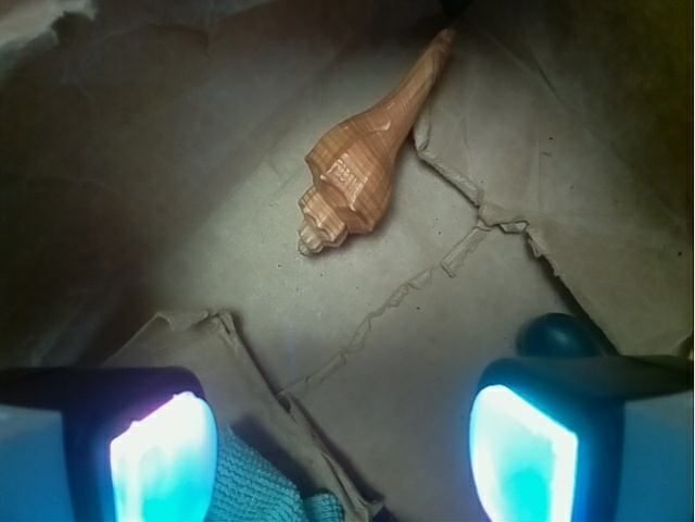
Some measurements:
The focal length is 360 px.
Q1. How far into the scene is the surface at <394, 259>, counting from the camera, in cm? Digits only.
A1. 13.5

Q2. Depth to the surface at <519, 297>, please. Measure in cm. Digits only.
A2. 13.1

Q3. Depth to the surface at <243, 396>, please. Measure in cm. Digits only.
A3. 13.0

Q4. How much is the distance from the surface at <553, 129> to the surface at <434, 501>, in cm? Digits only.
A4. 14.6

